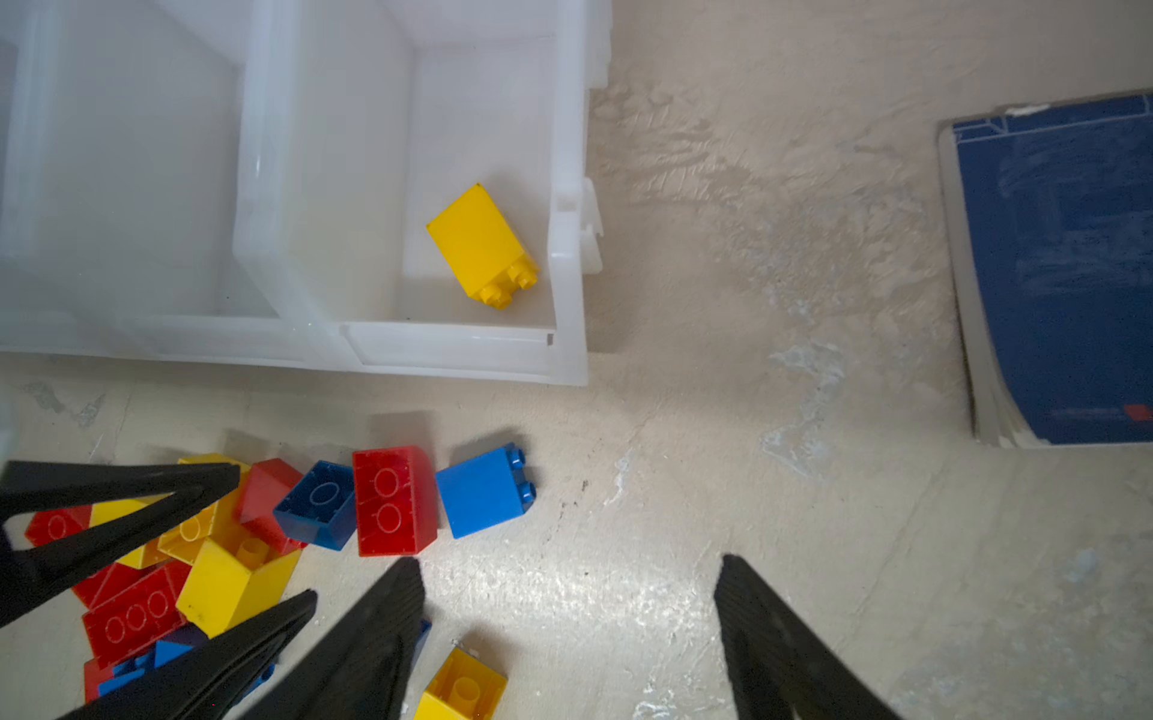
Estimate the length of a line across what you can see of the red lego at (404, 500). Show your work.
True size ≈ 3.8 cm
Edges: (356, 504), (435, 499)
Size in pixels = √((435 - 356)² + (504 - 499)²) = 79 px
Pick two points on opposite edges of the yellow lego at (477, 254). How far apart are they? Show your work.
True size ≈ 3.1 cm
Edges: (453, 271), (512, 231)
Size in pixels = √((512 - 453)² + (271 - 231)²) = 71 px
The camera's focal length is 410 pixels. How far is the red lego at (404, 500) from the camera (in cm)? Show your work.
Depth = focal length · true size / size in pixels = 410 · 3.8 / 79 = 19.7 cm
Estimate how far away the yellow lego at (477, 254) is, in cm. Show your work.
Depth = focal length · true size / size in pixels = 410 · 3.1 / 71 = 17.9 cm
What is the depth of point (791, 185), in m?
0.192
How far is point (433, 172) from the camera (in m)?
0.220
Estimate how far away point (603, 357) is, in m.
0.205
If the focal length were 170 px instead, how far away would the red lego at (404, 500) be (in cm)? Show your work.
Depth = focal length · true size / size in pixels = 170 · 3.8 / 79 = 8.2 cm
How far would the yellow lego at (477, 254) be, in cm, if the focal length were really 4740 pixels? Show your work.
Depth = focal length · true size / size in pixels = 4740 · 3.1 / 71 = 207.0 cm
